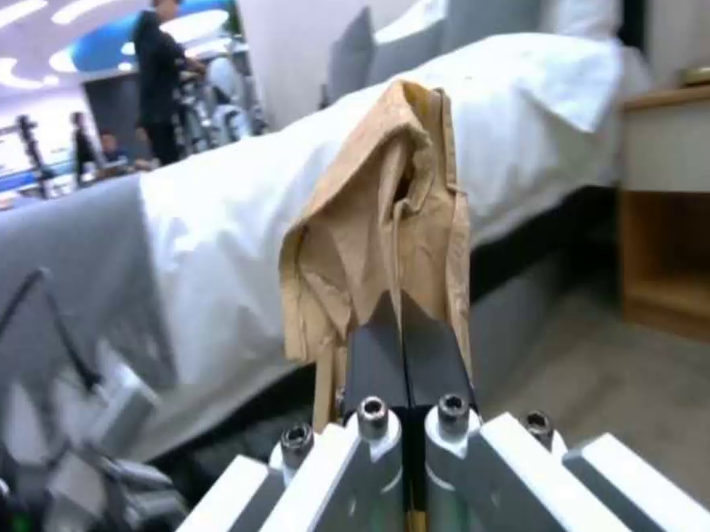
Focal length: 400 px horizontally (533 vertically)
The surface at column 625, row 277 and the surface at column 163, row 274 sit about 42.1 in from each other.
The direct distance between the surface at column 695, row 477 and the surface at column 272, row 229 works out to 29.6 in.
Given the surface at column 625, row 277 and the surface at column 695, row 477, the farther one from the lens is the surface at column 625, row 277.
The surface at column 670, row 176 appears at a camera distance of 33.5 in.
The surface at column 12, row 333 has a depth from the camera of 18.3 in.
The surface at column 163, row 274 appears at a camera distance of 20.5 in.
